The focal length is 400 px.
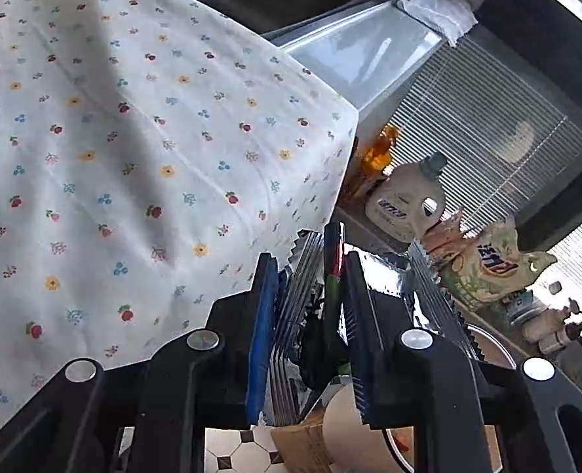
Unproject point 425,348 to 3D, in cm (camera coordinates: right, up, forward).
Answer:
(2.6, -2.3, 7.4)

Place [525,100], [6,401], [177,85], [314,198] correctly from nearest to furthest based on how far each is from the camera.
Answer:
[6,401]
[177,85]
[314,198]
[525,100]

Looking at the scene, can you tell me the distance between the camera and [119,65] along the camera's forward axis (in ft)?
0.774

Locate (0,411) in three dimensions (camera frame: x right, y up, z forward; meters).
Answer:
(-0.127, -0.085, 0.132)

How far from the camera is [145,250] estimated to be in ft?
0.638

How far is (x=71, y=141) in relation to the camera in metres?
0.212

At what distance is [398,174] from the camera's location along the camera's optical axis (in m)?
0.904

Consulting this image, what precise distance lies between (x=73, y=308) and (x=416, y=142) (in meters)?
0.880

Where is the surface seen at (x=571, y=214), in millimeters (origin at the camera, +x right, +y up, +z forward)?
(647, 23, 774)

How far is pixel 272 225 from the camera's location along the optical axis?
0.264 m

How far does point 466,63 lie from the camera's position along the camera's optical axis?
2.366ft

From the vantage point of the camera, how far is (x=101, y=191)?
7.95 inches

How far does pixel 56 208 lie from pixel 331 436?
57.3cm

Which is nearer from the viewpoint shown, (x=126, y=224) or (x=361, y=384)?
(x=361, y=384)

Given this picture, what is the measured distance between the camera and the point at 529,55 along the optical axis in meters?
0.631

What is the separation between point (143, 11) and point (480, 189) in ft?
2.787

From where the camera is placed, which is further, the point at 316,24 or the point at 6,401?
the point at 316,24

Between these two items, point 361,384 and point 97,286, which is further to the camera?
point 97,286

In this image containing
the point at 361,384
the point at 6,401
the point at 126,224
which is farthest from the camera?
the point at 126,224

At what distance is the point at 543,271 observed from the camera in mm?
820

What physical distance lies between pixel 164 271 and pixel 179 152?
2.89 inches

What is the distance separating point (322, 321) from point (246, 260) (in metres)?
0.155

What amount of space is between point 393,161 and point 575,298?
2.112 feet
